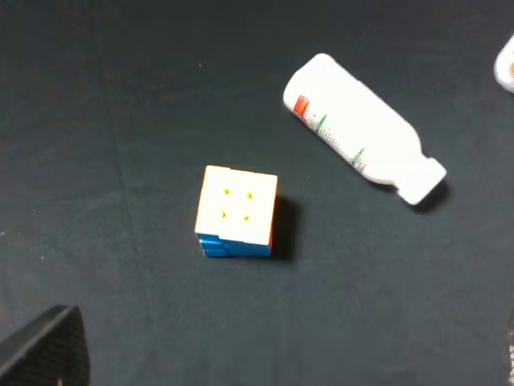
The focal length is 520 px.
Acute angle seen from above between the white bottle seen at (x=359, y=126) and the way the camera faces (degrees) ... 51°
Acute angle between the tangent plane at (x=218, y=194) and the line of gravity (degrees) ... 89°
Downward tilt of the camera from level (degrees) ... 71°
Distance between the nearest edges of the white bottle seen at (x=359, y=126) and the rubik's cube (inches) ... 2.7 inches
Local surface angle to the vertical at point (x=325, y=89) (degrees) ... 78°
